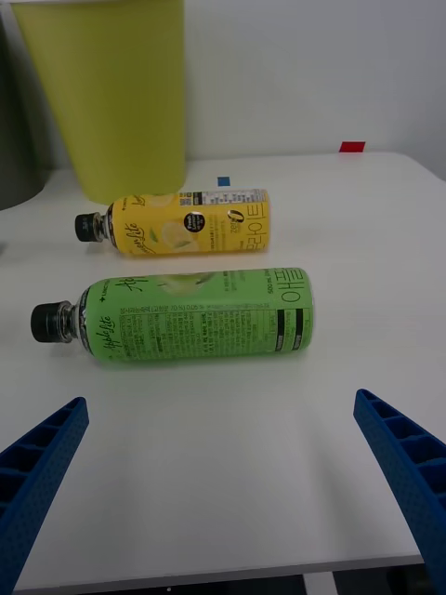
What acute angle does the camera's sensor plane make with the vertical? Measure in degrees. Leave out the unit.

39

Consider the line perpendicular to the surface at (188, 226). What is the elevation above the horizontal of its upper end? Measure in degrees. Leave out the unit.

19

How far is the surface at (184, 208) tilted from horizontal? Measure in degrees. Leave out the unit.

36

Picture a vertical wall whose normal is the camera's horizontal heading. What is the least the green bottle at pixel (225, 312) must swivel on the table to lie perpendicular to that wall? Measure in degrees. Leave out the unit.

88

